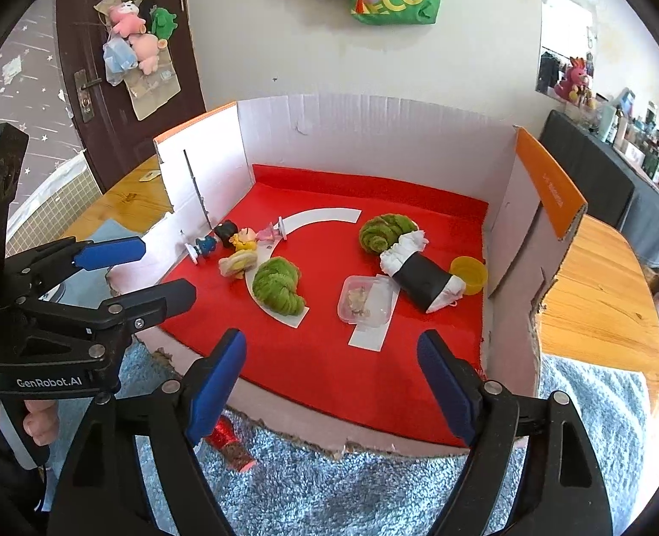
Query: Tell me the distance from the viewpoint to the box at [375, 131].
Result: roughly 0.212 m
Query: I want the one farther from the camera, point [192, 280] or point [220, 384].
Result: point [192, 280]
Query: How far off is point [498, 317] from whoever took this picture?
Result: roughly 0.153 m
